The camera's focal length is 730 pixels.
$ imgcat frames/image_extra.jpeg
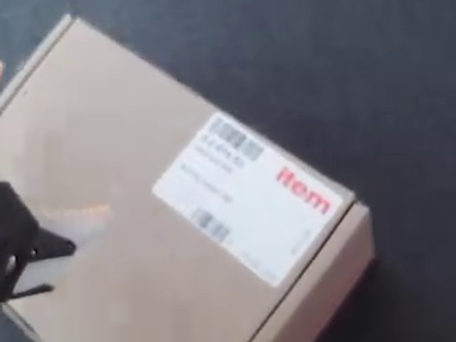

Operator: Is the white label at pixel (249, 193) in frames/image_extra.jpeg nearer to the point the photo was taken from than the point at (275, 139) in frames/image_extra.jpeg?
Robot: Yes.
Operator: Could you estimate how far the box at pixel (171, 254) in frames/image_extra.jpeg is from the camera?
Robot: 29.0 centimeters from the camera.
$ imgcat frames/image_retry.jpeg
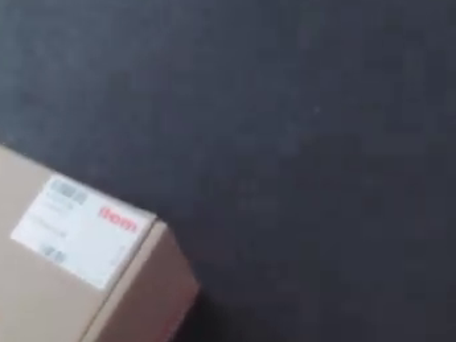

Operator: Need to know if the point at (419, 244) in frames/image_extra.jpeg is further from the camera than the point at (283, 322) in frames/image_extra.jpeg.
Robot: Yes.
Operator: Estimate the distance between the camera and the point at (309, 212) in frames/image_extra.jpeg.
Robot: It's 28.4 centimeters away.
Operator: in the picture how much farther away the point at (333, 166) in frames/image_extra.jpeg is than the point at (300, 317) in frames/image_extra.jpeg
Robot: Looks like 9.5 centimeters.
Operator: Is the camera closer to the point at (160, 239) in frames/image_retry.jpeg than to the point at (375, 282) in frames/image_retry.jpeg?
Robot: Yes.
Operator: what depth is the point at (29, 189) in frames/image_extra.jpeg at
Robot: Close to 31.5 centimeters.
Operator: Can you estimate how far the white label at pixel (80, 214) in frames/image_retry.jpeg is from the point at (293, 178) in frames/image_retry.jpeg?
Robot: 15.6 centimeters
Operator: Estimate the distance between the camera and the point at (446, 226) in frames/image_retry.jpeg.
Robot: 43.9 centimeters or so.
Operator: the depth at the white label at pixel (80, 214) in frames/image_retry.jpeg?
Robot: Approximately 38.3 centimeters.
